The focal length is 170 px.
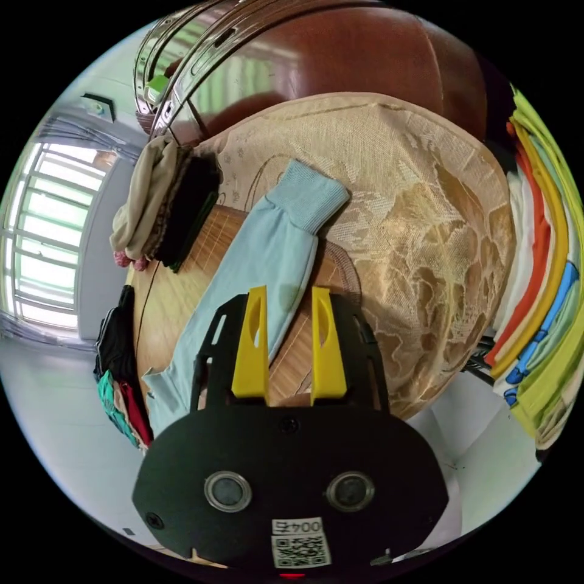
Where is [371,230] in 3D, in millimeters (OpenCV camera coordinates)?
(106, -88, 203)

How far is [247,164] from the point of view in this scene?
32.0 centimetres

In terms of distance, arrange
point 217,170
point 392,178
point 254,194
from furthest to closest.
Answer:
point 217,170
point 254,194
point 392,178

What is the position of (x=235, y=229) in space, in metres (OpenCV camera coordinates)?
(-0.144, -0.166, 0.389)

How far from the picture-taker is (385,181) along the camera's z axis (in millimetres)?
158

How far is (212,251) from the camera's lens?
435 mm

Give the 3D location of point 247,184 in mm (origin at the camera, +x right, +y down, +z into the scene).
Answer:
(-113, -275, 357)

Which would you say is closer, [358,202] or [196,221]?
[358,202]

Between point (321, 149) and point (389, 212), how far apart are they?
135mm

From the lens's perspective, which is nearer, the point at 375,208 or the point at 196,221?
the point at 375,208

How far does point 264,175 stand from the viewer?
0.303m

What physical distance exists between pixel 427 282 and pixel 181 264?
0.694 meters

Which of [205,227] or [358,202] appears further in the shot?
[205,227]

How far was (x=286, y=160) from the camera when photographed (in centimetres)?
24.6

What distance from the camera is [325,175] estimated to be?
213 millimetres

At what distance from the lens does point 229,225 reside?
40.9cm

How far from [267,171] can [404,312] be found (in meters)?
0.352

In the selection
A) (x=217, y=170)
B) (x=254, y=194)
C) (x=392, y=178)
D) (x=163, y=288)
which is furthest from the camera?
(x=163, y=288)

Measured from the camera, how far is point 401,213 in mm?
166

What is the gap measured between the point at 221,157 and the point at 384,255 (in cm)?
51.6

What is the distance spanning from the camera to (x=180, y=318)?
19.67 inches

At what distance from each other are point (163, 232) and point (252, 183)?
34.2cm

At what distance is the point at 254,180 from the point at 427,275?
38.5 centimetres
